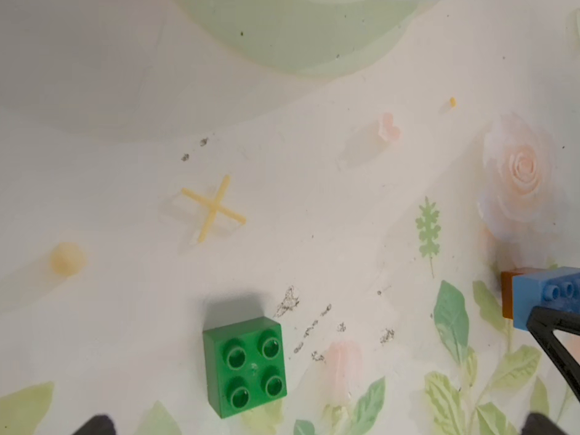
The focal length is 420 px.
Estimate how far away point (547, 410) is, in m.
0.33
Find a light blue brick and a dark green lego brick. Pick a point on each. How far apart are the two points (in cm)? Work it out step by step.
Light blue brick: at (563, 288), depth ≈ 26.7 cm
Dark green lego brick: at (242, 347), depth ≈ 17.9 cm
Offset across the image ≈ 18.9 cm
Depth offset = 26.7 − 17.9 = 8.8 cm
Total distance = √(offset across the image² + depth offset²) = √(18.9² + 8.8²) = 20.8 cm
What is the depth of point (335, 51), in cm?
23.7
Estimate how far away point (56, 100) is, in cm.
16.6
